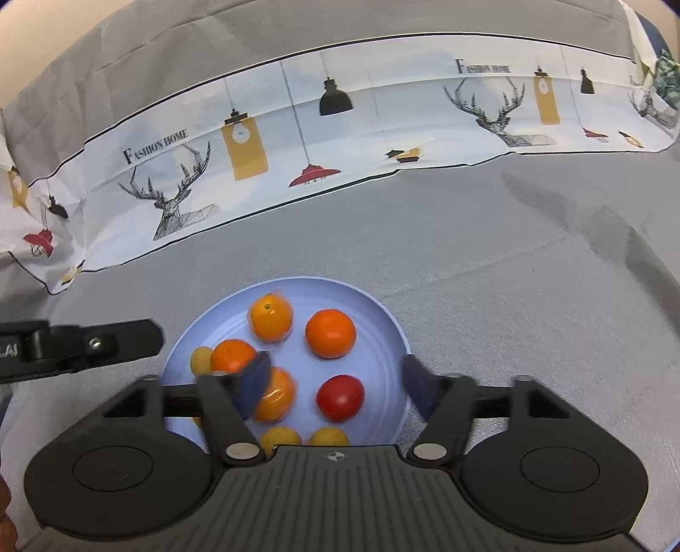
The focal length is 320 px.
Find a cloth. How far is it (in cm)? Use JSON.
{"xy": [511, 277], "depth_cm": 25.9}
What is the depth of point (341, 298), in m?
0.260
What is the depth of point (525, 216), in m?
0.309
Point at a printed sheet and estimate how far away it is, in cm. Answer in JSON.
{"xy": [341, 128], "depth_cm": 49.0}
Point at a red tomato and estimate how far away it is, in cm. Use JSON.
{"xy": [341, 397], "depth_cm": 18.9}
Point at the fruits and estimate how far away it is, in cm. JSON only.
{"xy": [330, 333], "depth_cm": 22.4}
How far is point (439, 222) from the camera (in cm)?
33.1
